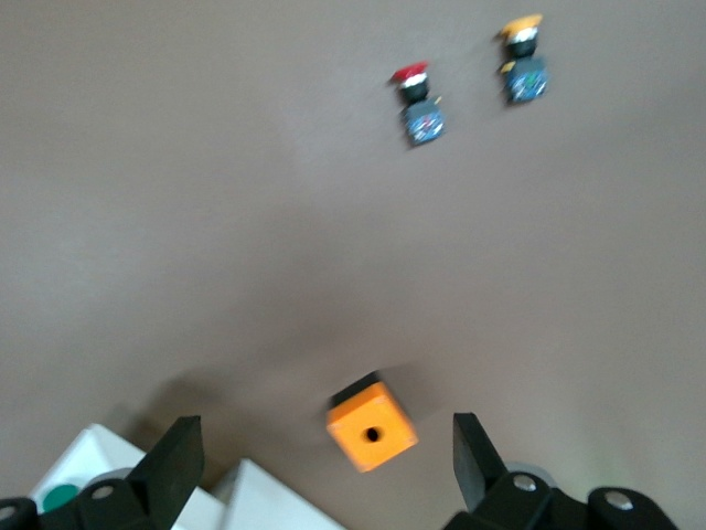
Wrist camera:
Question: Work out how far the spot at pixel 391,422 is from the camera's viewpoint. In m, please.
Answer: 0.494 m

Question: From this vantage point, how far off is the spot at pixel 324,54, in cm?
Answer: 45.2 cm

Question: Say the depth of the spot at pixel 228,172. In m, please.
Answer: 0.478 m

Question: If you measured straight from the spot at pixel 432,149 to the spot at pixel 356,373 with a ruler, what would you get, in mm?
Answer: 289 mm

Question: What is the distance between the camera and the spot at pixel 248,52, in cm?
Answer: 44.8 cm

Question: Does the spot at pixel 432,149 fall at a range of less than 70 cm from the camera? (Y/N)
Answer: Y

